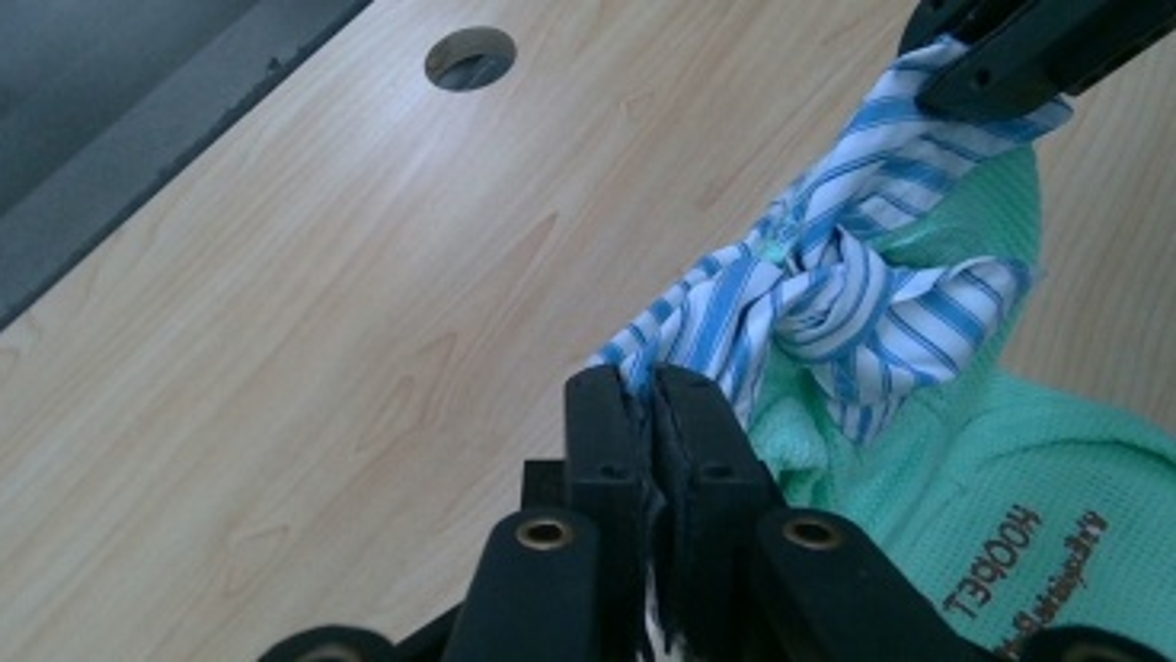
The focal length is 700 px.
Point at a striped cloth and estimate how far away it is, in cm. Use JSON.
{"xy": [883, 327], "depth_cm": 12.7}
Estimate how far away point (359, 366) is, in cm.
28.6
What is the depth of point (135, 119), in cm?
120.0
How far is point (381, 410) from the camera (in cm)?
27.6
